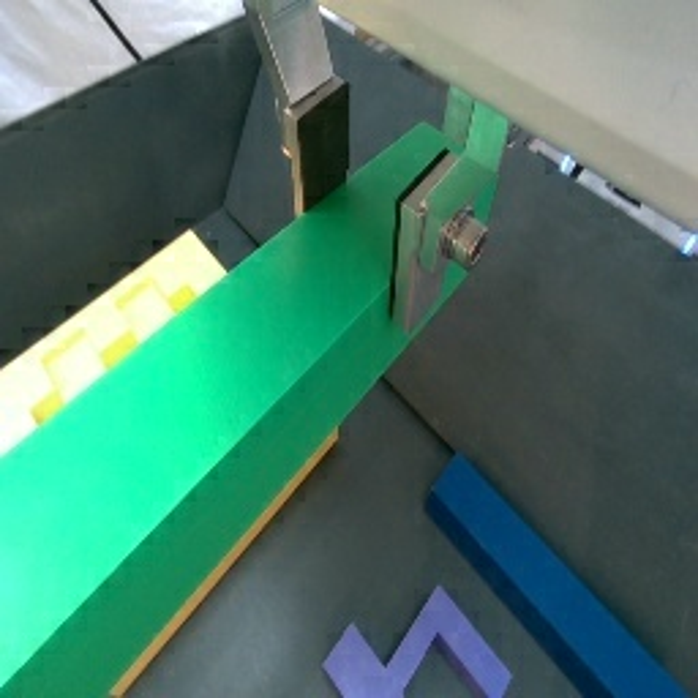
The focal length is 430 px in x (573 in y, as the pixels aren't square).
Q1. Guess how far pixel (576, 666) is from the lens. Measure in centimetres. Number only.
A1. 31

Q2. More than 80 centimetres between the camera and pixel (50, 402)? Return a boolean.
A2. false

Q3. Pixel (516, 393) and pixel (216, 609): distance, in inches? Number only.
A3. 11

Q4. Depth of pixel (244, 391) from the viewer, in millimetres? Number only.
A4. 117

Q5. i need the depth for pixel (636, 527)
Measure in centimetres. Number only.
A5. 33

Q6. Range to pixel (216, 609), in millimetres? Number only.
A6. 343

